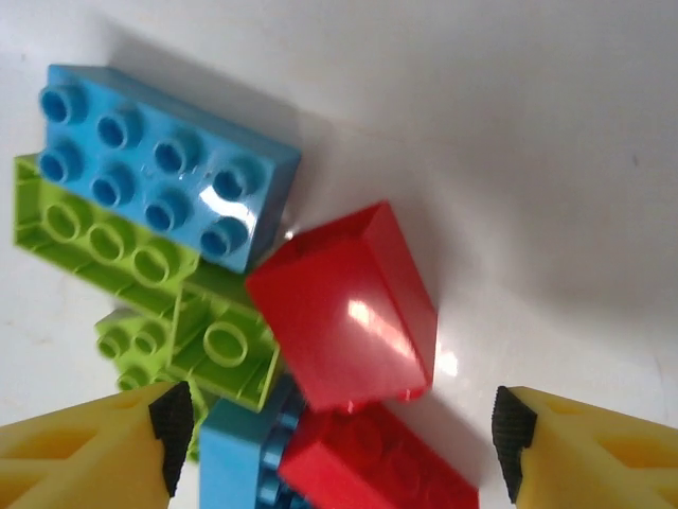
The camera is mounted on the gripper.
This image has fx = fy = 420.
Input: The red brick at (344,308) is where the blue eight-stud brick at (159,159) has to end up. Which way does it move, left or right?
a) left b) right
Output: b)
Input: Is the red brick at (344,308) less broad than 0.8 in?
a) No b) Yes
Output: a)
Input: Is the red brick at (344,308) down or up from the blue eight-stud brick at (159,159) as it appears in the image?
a) up b) down
Output: b)
